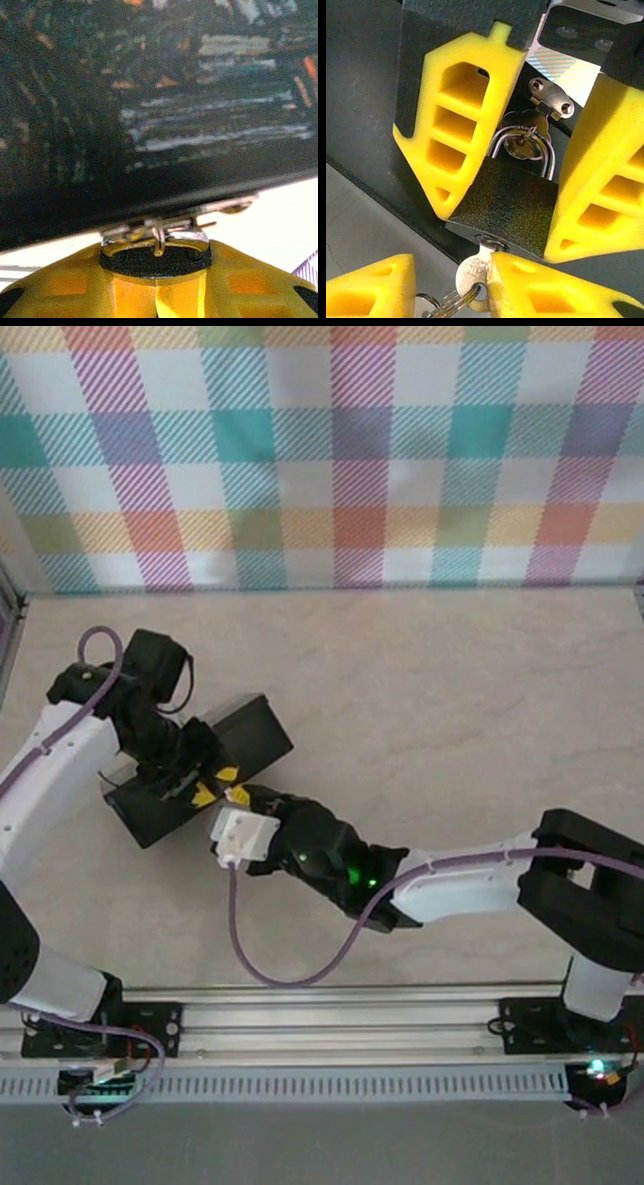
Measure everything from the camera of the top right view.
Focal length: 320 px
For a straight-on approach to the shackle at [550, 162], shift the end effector 40 millimetres to the right and 13 millimetres up.
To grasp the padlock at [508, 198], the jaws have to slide right.
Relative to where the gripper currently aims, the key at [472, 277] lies 6 millimetres to the right and 5 millimetres down.
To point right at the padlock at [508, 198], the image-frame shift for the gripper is up.
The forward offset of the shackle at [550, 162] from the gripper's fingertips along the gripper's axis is 44 millimetres.
